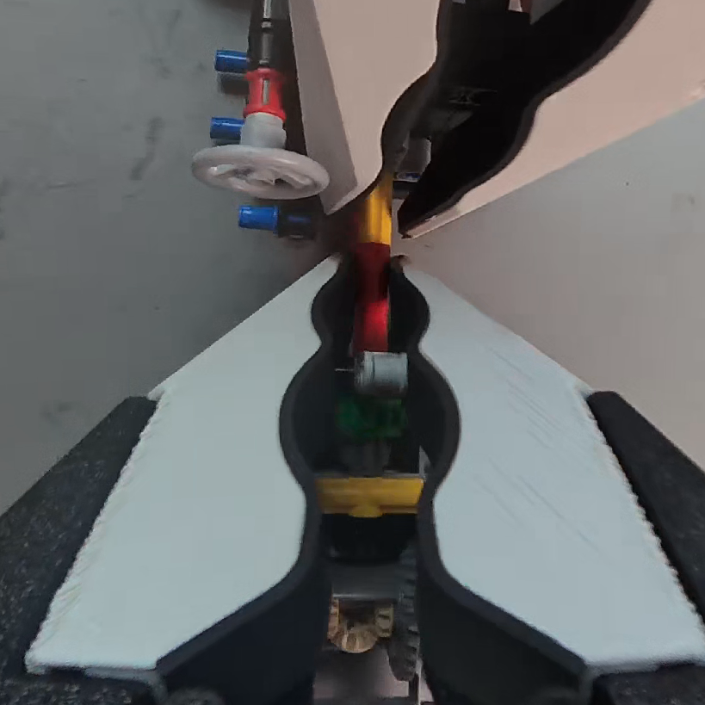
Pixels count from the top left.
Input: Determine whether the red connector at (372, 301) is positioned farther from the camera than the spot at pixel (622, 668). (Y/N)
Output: Y
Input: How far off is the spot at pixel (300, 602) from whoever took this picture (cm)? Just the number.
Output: 7.1
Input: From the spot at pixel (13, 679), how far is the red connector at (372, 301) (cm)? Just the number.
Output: 9.1
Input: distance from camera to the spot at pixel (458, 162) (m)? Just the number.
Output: 0.123
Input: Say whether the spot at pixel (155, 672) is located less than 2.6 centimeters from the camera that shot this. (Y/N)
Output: N
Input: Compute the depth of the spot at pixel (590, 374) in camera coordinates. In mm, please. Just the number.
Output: 178
